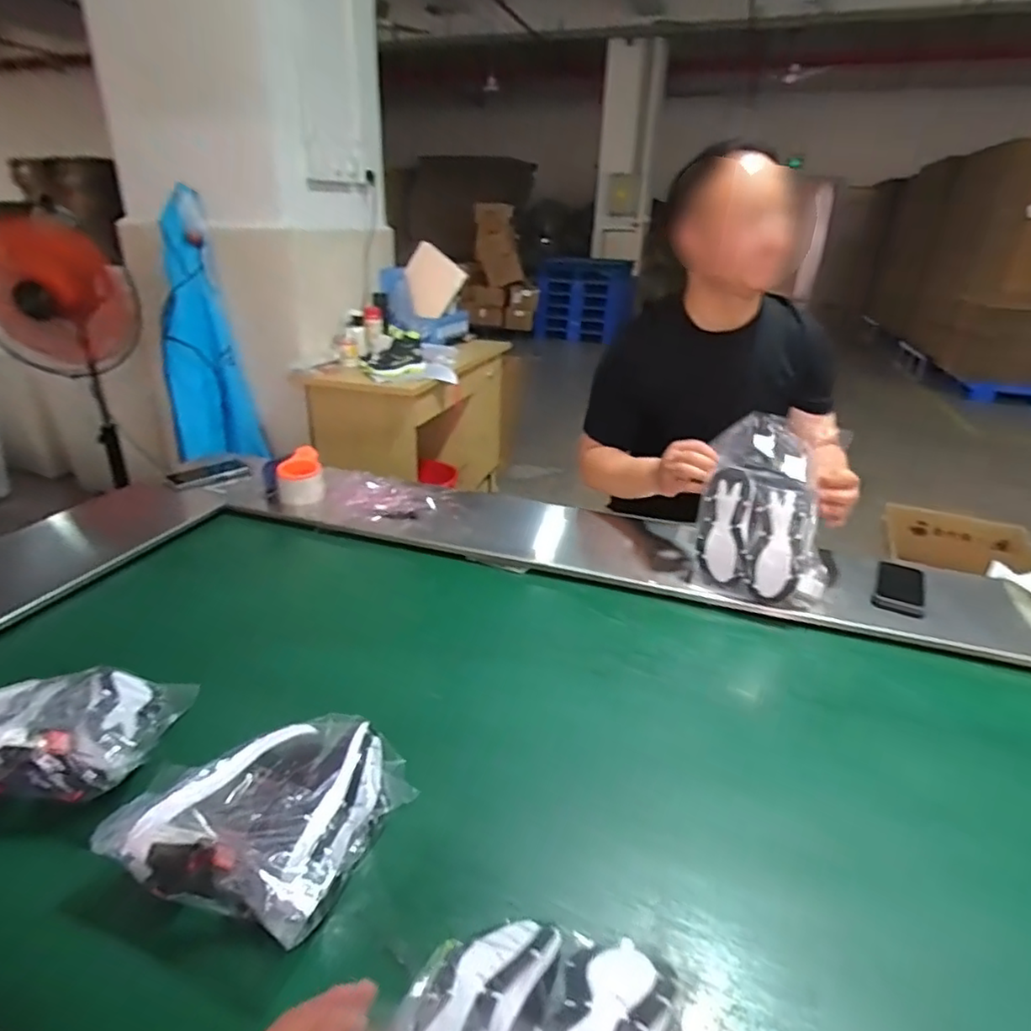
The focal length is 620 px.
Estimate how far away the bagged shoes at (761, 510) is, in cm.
98.3
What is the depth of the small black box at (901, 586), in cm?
100.2
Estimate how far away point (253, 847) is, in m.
0.554
